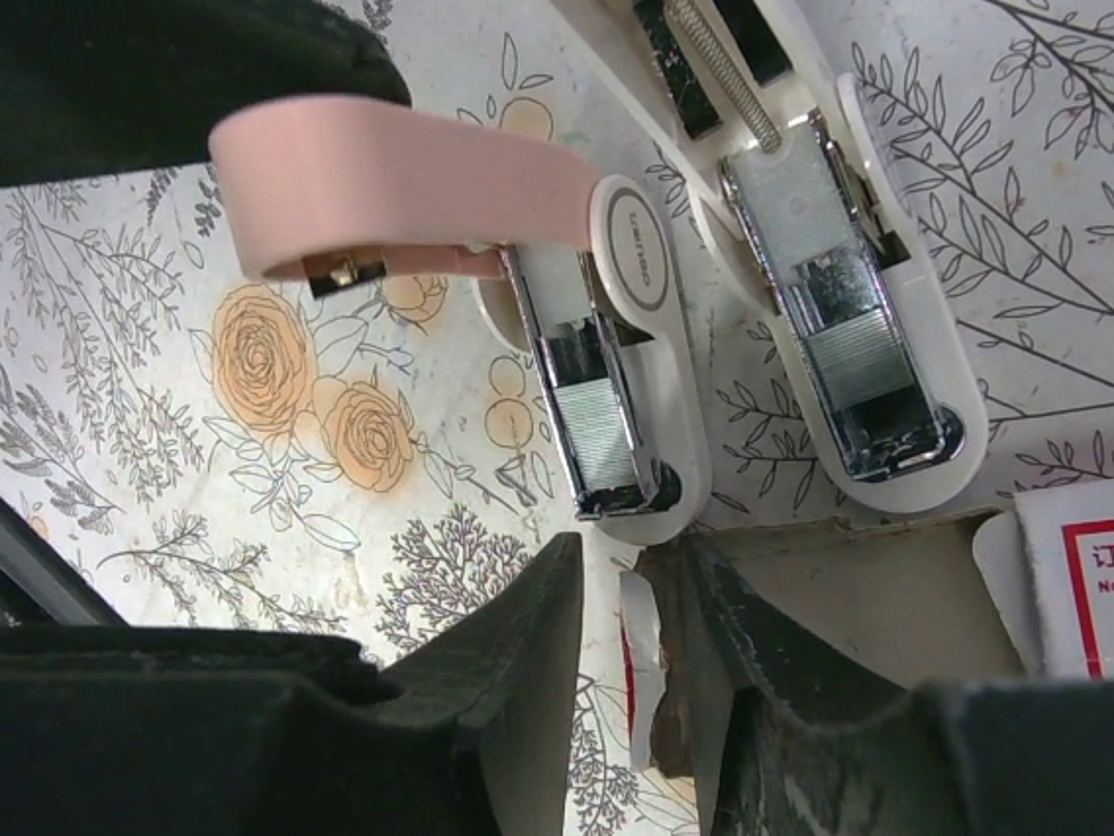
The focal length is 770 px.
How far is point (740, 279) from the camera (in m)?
0.125
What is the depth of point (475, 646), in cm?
8.8
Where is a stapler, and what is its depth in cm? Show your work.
Location: (716, 65)
Opposite edges: (714, 254), (880, 154)
Size in the image = √((880 − 714)² + (254 − 154)²) = 194 px
Real size ≈ 2.8 cm
Distance from the camera = focal length × real size ÷ size in the image = 770 × 2.8 ÷ 194 = 11.1 cm
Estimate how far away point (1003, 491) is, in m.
0.125
